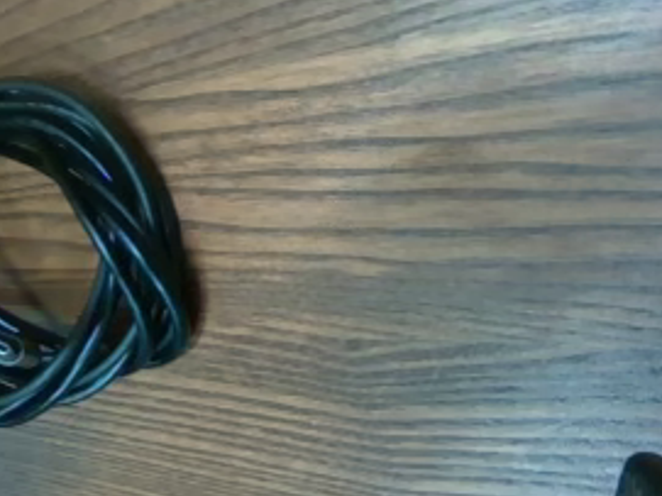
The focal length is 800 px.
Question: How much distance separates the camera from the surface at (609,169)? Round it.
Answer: Around 0.17 meters.

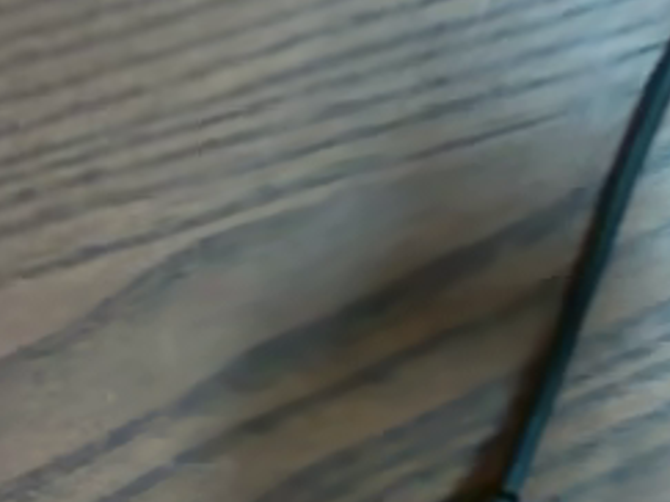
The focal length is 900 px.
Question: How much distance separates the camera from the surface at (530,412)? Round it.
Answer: Around 0.14 meters.

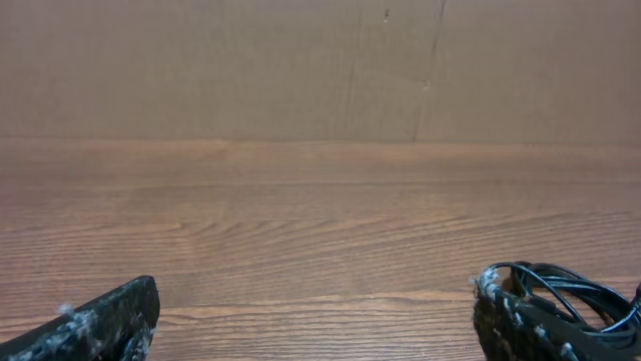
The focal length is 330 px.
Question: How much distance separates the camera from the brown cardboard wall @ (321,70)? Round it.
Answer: Around 0.57 meters.

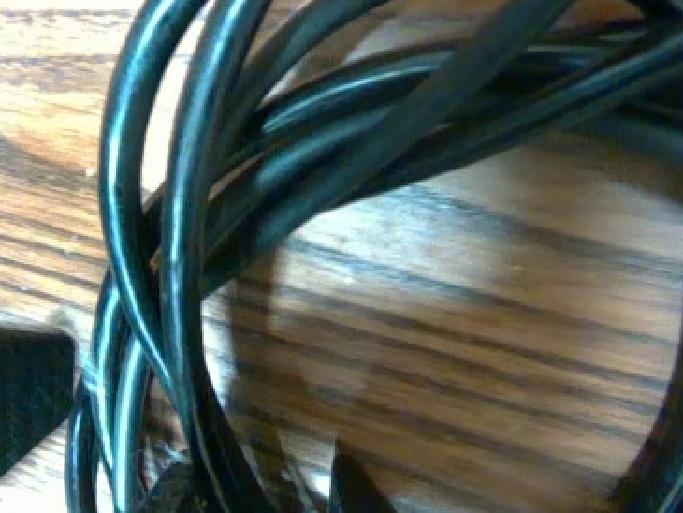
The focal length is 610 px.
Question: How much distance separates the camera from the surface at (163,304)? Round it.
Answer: Around 0.08 meters.

